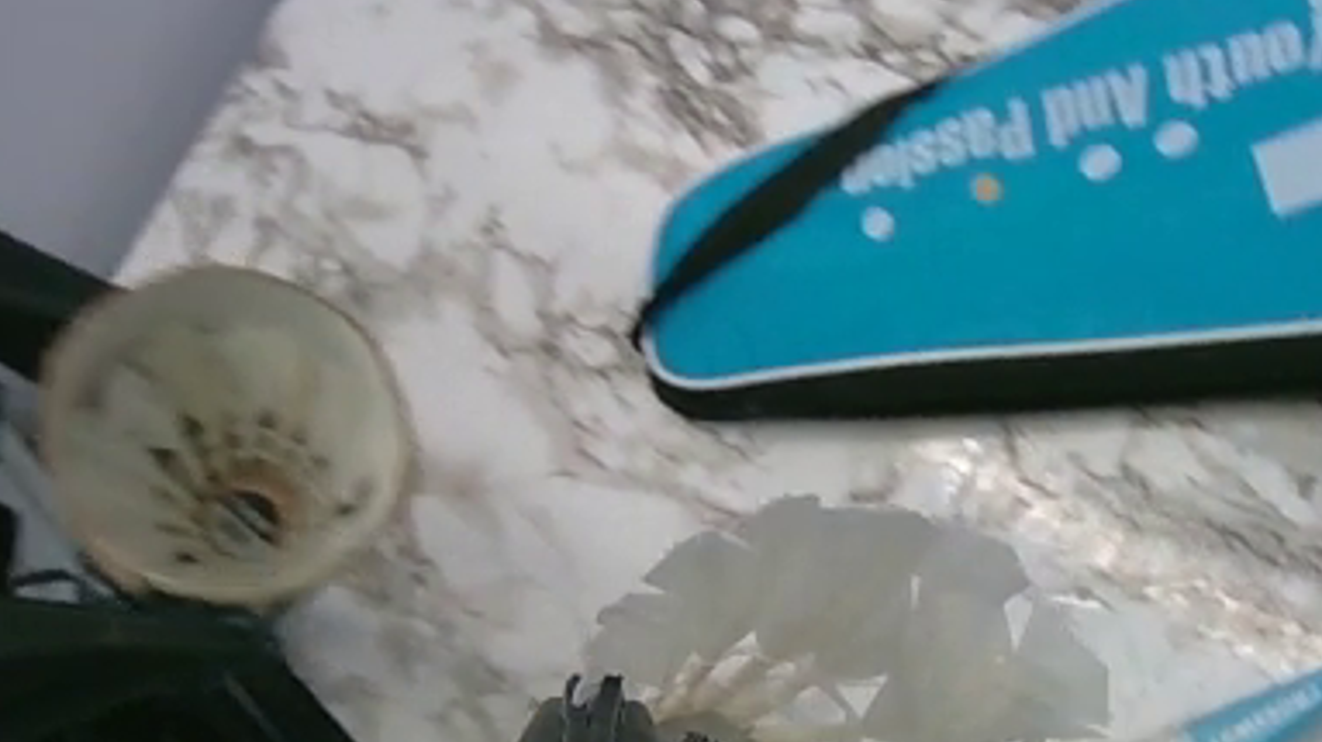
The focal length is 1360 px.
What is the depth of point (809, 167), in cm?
49.4
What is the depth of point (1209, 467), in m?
0.409
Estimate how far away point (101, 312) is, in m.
0.252
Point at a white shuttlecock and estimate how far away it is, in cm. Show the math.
Location: (226, 446)
Opposite edges: (55, 495), (396, 382)
Span in pixels = √((396 − 55)² + (495 − 382)²) = 359 px
Real span ≈ 6.8 cm
Depth = focal length × real span / span in pixels = 1360 × 6.8 / 359 = 25.8 cm
